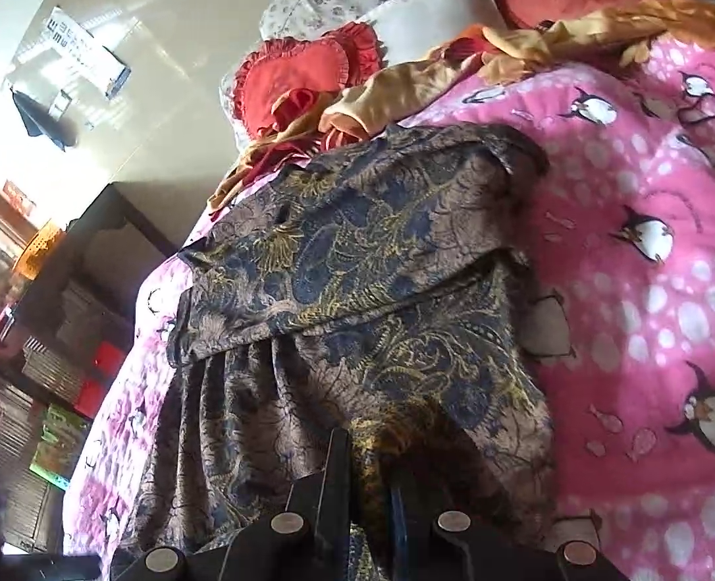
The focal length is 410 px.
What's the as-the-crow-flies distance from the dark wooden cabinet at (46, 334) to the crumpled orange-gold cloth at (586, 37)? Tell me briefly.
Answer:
approx 1798mm
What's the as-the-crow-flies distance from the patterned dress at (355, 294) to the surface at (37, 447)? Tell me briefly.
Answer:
approx 2161mm
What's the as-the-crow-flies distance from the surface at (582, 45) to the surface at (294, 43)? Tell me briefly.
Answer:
approx 725mm
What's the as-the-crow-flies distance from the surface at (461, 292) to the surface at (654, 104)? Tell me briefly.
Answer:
approx 304mm
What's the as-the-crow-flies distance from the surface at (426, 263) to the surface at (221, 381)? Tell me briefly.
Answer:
approx 234mm
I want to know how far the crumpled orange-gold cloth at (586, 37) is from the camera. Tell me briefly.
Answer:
Approximately 377mm.
